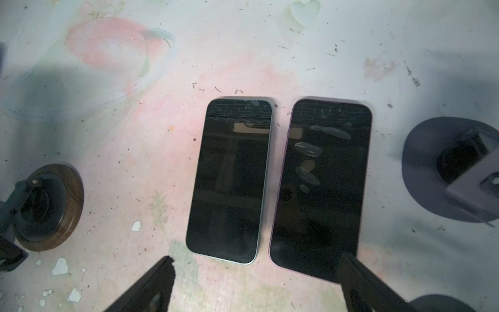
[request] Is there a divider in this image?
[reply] Nope
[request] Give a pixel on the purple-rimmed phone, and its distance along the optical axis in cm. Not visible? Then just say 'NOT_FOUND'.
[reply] (321, 189), 15.6 centimetres
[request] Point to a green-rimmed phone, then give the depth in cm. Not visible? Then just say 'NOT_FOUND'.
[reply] (232, 178), 17.2 centimetres
